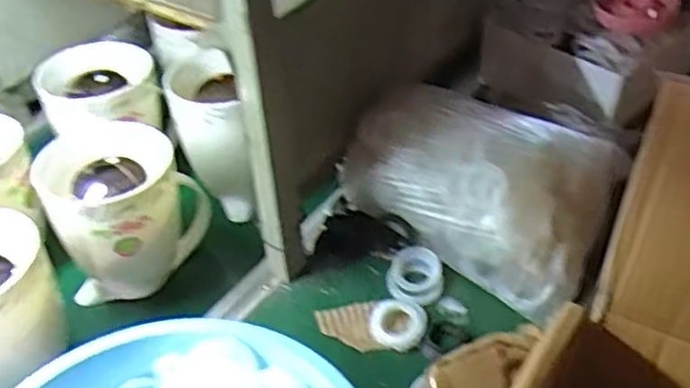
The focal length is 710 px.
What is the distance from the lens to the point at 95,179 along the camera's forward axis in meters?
0.85

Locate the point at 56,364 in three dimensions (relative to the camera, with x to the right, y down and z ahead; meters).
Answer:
(-0.265, 0.157, 0.656)

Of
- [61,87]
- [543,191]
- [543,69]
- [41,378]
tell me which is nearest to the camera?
[41,378]

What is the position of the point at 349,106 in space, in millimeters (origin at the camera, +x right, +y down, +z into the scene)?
(5, -116, 940)

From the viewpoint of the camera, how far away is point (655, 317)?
0.52 m

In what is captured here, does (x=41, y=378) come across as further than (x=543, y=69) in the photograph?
No

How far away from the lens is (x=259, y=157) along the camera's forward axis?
0.79 m

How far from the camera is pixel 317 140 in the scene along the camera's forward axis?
34.95 inches

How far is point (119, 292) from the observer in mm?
889

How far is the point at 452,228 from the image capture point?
88.4 centimetres

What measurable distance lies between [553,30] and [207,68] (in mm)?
543

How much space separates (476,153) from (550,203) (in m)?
0.10

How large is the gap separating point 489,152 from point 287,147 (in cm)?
24.7

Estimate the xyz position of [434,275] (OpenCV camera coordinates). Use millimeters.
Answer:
(114, 104, 906)

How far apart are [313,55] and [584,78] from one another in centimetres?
45.9

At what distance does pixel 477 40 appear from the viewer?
119.0 cm

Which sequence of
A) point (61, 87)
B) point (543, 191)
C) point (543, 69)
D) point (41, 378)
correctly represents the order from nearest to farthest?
point (41, 378), point (543, 191), point (61, 87), point (543, 69)

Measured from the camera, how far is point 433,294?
2.943 ft

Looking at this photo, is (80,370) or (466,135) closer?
(80,370)

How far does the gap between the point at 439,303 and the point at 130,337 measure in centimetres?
37.9

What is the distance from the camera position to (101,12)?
1249 mm

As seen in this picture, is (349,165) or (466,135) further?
(349,165)

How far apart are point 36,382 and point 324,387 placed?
261mm
